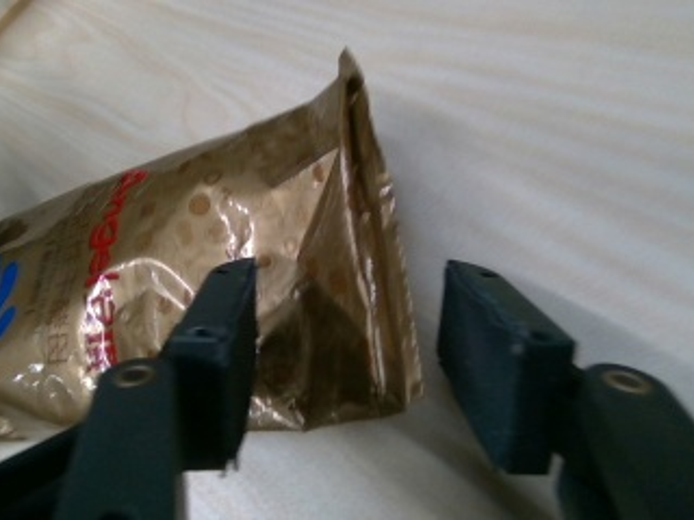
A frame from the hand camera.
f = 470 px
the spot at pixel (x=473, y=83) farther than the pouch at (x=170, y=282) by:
3.5 cm.
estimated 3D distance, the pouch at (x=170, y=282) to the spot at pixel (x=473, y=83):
11.3 cm.
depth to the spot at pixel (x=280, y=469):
12.3 cm.
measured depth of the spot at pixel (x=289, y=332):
9.6 cm.
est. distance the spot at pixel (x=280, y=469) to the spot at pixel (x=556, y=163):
11.2 cm.
